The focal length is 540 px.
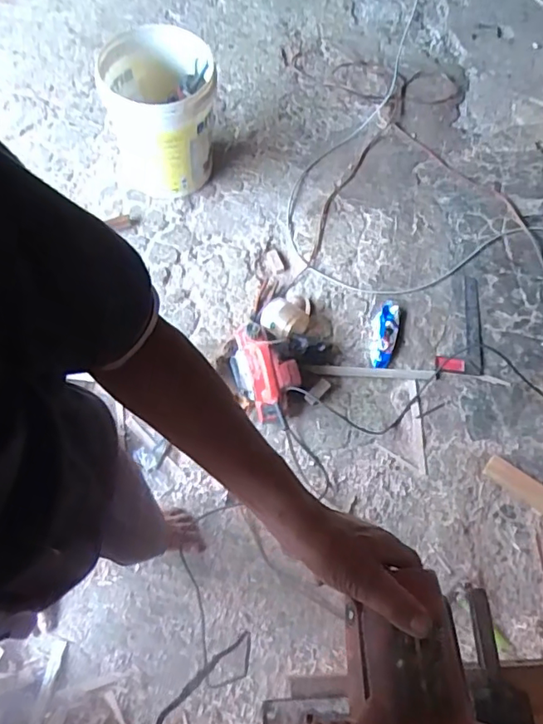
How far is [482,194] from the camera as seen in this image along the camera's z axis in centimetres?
164.3

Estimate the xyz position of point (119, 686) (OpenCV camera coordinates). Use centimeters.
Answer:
(-32.3, 68.7, 115.2)

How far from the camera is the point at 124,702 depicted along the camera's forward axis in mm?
1132

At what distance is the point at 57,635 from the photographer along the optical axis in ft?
3.891

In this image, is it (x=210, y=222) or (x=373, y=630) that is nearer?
(x=373, y=630)

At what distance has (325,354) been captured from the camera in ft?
4.733

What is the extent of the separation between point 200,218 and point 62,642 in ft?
3.770

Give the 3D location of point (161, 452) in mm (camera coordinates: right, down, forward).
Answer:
(-275, 225, 1357)

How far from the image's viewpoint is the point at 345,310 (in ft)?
4.884

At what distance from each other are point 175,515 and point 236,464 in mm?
902

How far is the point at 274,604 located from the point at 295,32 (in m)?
1.785

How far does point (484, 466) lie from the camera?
132.7 centimetres

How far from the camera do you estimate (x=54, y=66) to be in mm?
1811

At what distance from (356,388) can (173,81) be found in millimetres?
965

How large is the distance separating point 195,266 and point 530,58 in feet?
4.427

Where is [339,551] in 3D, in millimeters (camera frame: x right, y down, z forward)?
(55, 154, 440)

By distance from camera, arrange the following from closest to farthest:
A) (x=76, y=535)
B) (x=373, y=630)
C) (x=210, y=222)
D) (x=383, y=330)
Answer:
1. (x=373, y=630)
2. (x=76, y=535)
3. (x=383, y=330)
4. (x=210, y=222)

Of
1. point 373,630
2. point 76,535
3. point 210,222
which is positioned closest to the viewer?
point 373,630

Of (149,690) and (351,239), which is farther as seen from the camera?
(351,239)

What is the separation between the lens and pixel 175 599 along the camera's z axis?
4.029ft

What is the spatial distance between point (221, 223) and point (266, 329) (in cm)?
40.9

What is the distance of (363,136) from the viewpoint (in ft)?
5.589

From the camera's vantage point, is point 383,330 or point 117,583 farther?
point 383,330
